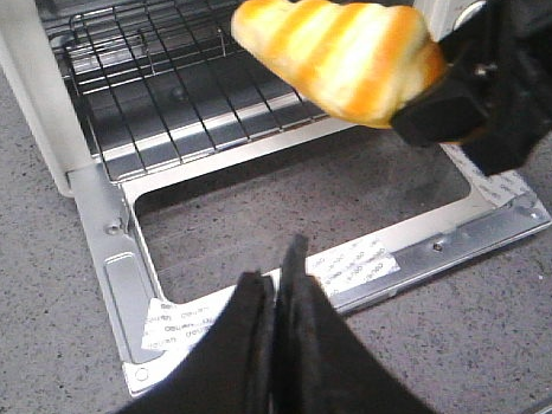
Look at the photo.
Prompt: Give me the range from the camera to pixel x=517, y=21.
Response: 23.9 cm

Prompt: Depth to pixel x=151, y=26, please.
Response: 50.9 cm

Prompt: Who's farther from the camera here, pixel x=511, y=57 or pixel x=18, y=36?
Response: Pixel x=18, y=36

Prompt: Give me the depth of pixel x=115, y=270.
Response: 35.6 cm

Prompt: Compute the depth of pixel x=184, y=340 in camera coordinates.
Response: 32.9 cm

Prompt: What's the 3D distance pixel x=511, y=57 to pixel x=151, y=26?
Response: 35.6 cm

